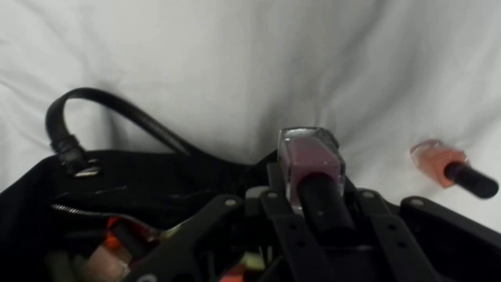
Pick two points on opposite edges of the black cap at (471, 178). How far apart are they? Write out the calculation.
True size ≈ 1.5 cm
Opposite edges: (466, 188), (476, 170)
Apparent size = √((476 - 466)² + (188 - 170)²) = 21 px
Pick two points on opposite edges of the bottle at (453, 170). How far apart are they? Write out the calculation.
True size ≈ 3.2 cm
Opposite edges: (442, 186), (465, 155)
Apparent size = √((465 - 442)² + (186 - 155)²) = 39 px
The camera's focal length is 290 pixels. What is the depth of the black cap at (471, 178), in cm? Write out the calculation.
Depth = focal length × true size / apparent size = 290 × 1.5 / 21 = 20.7 cm
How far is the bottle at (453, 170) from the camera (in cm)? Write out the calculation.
Depth = focal length × true size / apparent size = 290 × 3.2 / 39 = 23.8 cm
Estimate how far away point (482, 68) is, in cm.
25.5
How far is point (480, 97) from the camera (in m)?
0.262
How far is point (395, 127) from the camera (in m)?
0.275
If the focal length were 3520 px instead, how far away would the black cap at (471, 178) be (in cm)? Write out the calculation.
Depth = focal length × true size / apparent size = 3520 × 1.5 / 21 = 251.4 cm
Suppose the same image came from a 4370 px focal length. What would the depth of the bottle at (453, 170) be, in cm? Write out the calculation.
Depth = focal length × true size / apparent size = 4370 × 3.2 / 39 = 358.6 cm
